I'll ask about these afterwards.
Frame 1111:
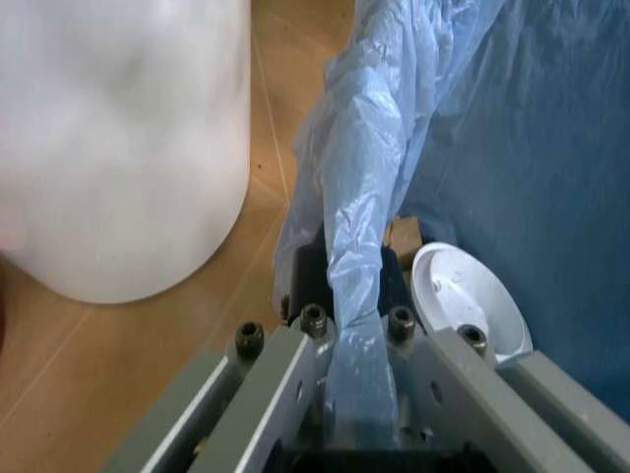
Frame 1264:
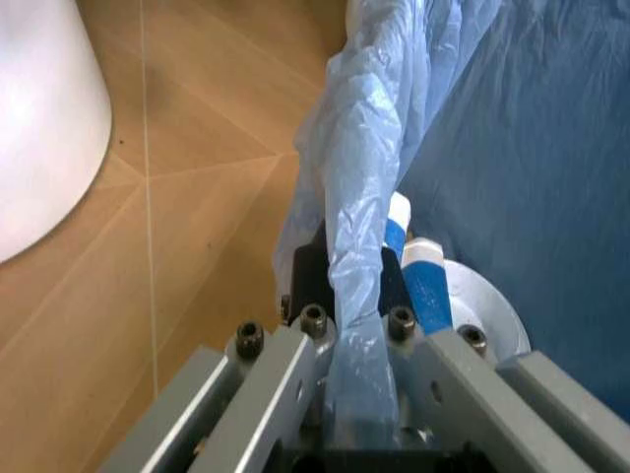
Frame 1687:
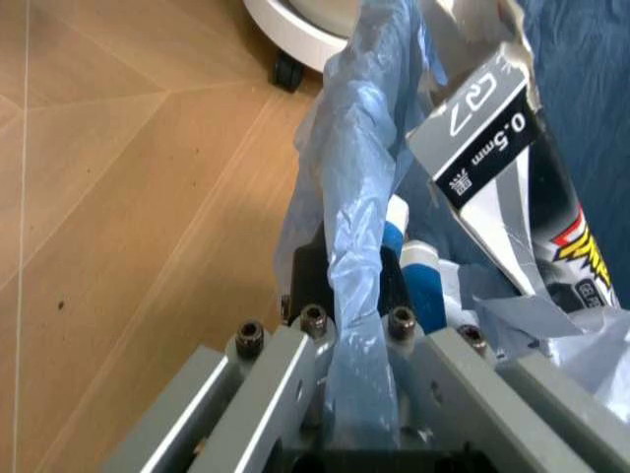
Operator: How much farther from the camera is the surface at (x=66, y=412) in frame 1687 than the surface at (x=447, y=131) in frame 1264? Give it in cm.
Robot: 13.9 cm
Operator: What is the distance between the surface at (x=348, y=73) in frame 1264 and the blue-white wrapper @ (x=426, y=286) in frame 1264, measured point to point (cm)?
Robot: 12.6 cm
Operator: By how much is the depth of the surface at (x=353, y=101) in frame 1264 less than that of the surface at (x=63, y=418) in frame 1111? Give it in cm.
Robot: 25.3 cm
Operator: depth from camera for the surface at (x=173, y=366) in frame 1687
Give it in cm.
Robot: 38.8 cm
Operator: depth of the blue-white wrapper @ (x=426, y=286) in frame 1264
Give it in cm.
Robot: 20.1 cm
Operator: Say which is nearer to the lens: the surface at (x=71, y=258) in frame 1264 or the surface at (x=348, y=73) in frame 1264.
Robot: the surface at (x=348, y=73) in frame 1264
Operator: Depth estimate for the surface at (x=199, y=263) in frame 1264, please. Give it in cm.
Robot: 44.1 cm
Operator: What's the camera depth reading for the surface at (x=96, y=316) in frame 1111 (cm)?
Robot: 40.4 cm
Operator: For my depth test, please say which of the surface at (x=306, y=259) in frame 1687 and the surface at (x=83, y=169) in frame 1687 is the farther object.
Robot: the surface at (x=83, y=169) in frame 1687
